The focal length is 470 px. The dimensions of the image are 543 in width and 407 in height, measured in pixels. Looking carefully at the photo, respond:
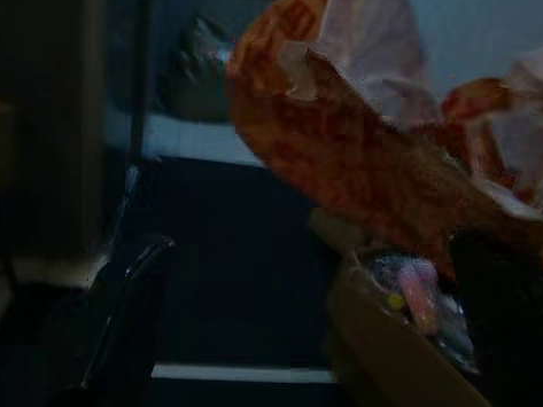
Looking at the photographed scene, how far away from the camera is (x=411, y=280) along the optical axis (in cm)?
93.3

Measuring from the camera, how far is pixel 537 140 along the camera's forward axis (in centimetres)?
9.7

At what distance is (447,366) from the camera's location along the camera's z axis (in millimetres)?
867

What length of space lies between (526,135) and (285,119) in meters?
0.06

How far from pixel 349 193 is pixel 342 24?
0.04m

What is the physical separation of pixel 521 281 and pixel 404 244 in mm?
48

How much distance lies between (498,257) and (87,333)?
74 mm

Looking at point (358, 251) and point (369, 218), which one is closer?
point (369, 218)

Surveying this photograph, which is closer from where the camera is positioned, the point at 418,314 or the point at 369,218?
the point at 369,218

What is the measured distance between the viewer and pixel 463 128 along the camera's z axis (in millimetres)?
104

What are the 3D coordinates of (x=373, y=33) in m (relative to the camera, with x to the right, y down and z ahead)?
(0.023, -0.039, 0.104)

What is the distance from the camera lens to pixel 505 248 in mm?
92

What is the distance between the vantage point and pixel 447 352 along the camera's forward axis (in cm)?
89.2

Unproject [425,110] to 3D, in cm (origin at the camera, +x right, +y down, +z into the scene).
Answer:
(3.5, -2.1, 10.5)

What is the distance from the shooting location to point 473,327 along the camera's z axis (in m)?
0.09

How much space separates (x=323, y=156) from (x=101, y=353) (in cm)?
7.3

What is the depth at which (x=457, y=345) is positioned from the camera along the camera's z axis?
35.52 inches

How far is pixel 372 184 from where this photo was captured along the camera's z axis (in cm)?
12.0

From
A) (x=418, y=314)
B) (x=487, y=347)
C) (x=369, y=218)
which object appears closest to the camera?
(x=487, y=347)

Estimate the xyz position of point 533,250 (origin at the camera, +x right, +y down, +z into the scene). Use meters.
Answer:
(0.052, 0.009, 0.092)

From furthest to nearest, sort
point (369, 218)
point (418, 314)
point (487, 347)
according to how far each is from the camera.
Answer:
point (418, 314) → point (369, 218) → point (487, 347)

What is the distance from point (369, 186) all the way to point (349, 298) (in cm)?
97.6
